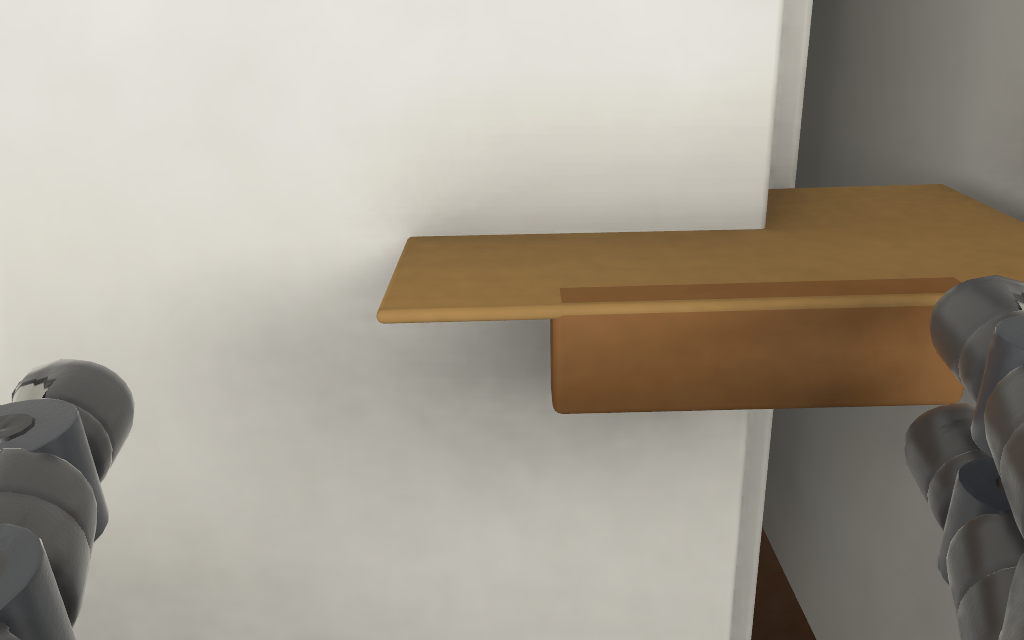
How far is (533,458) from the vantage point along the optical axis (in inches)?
8.28

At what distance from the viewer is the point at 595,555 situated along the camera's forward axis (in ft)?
0.724

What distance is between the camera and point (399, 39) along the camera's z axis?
0.174 metres

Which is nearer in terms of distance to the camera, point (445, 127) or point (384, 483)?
point (445, 127)

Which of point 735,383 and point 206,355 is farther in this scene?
point 206,355

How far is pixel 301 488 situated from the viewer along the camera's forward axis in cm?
21.6

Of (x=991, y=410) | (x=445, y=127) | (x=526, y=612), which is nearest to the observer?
(x=991, y=410)

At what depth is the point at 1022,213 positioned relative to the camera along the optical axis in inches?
8.36

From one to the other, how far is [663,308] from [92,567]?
0.631 ft

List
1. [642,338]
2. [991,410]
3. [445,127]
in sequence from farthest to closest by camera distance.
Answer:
[445,127] > [642,338] > [991,410]

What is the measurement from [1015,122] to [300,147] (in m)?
0.198

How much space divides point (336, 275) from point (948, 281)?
0.140 meters

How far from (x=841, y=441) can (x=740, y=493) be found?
156mm

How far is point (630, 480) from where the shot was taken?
212 millimetres

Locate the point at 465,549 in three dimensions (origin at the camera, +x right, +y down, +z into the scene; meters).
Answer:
(-0.014, 0.068, 0.221)

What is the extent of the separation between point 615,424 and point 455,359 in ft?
0.156

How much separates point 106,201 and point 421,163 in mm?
80

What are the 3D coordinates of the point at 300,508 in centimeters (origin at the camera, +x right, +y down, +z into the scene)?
(-6.1, 5.5, 21.8)

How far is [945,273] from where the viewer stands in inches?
6.14

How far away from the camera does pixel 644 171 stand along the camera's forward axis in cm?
18.3

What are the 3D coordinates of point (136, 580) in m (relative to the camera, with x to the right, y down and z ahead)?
(-0.114, 0.079, 0.228)

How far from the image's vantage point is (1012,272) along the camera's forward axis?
155mm

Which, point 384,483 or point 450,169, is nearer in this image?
point 450,169
